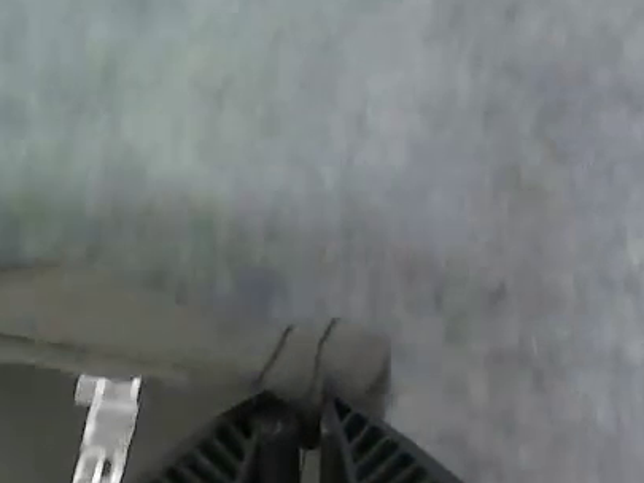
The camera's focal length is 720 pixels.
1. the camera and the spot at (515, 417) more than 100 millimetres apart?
Yes
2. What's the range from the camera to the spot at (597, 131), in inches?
The depth is 10.4 inches.
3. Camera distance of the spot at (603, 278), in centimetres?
Looks like 24.7 centimetres.
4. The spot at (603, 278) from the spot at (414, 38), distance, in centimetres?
It comes to 10.9 centimetres.
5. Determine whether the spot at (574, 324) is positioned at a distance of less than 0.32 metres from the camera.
Yes
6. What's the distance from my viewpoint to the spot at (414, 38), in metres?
Approximately 0.262 metres.
